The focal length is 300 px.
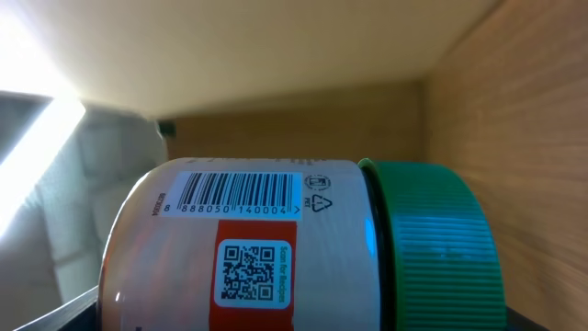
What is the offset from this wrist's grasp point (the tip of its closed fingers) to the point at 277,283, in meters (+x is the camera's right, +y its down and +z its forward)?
(-0.003, -0.011, -0.035)

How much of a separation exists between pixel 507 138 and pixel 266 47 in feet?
0.99

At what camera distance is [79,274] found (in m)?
1.83

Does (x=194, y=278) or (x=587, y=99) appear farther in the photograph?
(x=587, y=99)

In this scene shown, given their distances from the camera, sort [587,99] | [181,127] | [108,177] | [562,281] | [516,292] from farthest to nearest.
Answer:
[108,177] → [181,127] → [516,292] → [562,281] → [587,99]

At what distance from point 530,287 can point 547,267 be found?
42 millimetres

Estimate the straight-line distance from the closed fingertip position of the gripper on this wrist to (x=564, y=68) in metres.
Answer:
0.27

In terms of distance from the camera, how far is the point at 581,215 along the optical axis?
21.7cm

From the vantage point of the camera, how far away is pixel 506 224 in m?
0.33

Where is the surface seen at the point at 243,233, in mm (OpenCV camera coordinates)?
(-10, 15, 65)

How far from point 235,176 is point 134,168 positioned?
241.5cm

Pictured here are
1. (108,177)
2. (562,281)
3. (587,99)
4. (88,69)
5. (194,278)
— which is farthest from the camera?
(108,177)

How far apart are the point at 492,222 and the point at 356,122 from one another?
18.72 inches

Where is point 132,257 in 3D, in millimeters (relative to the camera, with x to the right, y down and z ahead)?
(-34, 20, 64)

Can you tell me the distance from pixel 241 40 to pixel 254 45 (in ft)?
0.09

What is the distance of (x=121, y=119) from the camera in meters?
2.07

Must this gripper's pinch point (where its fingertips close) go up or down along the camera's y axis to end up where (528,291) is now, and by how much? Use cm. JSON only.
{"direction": "down", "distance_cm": 9.2}

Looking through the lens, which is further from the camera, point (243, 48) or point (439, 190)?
point (243, 48)

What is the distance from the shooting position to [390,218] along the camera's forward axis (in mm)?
67

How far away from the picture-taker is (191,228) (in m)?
0.07

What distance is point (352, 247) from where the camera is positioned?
0.207ft

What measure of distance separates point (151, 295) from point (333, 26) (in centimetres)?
34.2

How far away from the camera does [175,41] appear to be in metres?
0.34

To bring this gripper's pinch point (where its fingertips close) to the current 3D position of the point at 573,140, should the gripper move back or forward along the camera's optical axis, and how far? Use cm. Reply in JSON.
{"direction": "forward", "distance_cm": 12.5}

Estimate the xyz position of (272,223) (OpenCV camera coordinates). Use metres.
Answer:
(-0.004, 0.013, 0.066)

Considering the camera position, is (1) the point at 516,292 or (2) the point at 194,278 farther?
(1) the point at 516,292

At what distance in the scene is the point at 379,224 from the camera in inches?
2.78
